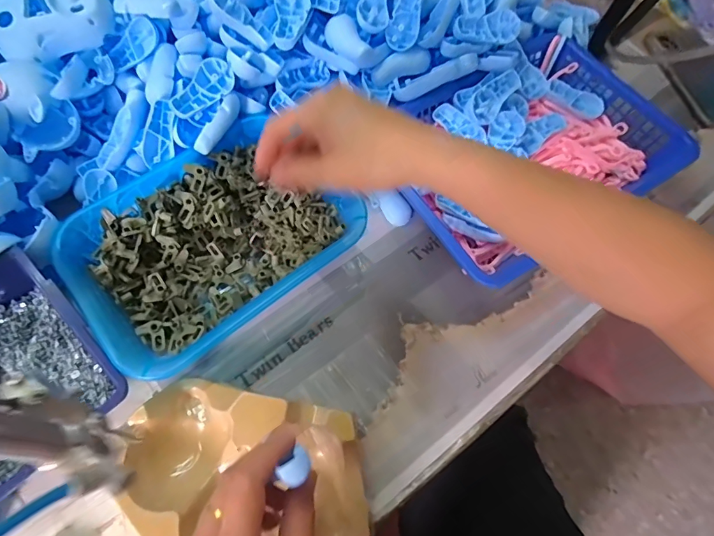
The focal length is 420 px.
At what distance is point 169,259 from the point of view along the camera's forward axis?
0.402 m

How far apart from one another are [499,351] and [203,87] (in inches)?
15.13

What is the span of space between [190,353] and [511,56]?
1.443 ft

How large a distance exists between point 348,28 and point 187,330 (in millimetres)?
339

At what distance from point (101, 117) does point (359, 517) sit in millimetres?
466

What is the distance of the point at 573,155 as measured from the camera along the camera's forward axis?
0.481m

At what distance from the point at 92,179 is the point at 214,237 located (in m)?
0.135

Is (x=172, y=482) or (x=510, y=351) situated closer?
(x=172, y=482)

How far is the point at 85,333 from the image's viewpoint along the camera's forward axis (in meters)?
0.332

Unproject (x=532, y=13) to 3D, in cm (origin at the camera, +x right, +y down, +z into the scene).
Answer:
(22.3, -32.7, 55.9)

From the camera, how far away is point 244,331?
0.410m

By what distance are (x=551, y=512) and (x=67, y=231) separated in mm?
602

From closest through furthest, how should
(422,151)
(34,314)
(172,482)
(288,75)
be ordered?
(422,151), (172,482), (34,314), (288,75)

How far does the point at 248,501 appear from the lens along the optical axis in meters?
0.222

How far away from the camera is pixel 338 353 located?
402 millimetres

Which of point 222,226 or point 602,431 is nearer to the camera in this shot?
point 222,226

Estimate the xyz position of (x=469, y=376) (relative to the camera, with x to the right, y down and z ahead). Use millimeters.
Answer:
(103, 101, 402)

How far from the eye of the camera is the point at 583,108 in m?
0.492

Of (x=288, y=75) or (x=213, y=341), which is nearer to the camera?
(x=213, y=341)

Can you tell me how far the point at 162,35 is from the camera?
42.0 cm

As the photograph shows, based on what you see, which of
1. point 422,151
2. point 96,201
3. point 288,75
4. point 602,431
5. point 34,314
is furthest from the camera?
point 602,431

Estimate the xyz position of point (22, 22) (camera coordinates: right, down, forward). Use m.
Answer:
(-0.316, -0.232, 0.381)

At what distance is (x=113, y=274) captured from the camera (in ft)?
1.210
